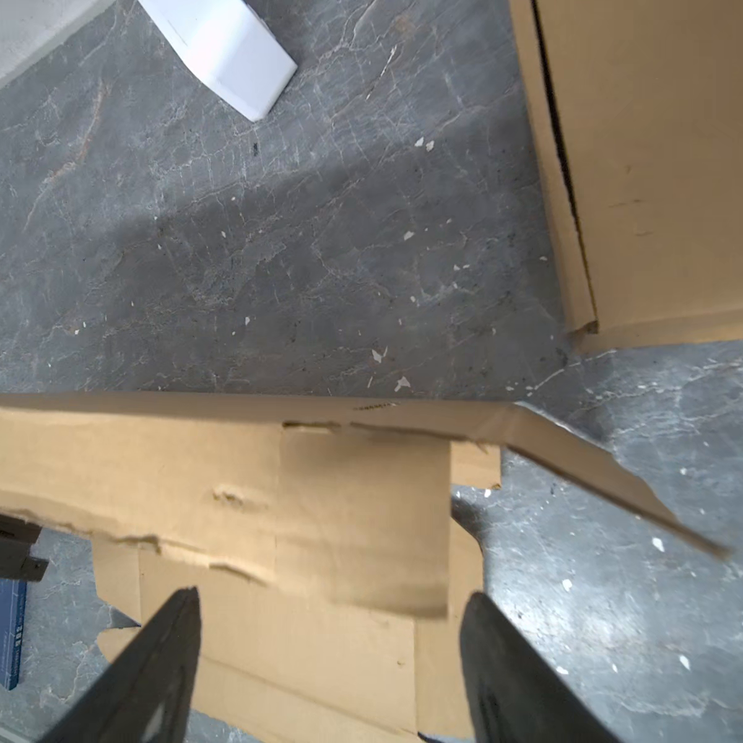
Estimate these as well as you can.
The photo shows the cardboard located at column 312, row 672, relative to the box located at column 742, row 143, on the left.
In image terms, the vertical direction the cardboard located at column 312, row 672 must move to reach the box located at column 742, row 143 is up.
Relative to the cardboard located at column 312, row 672, the box located at column 742, row 143 in camera depth is closer.
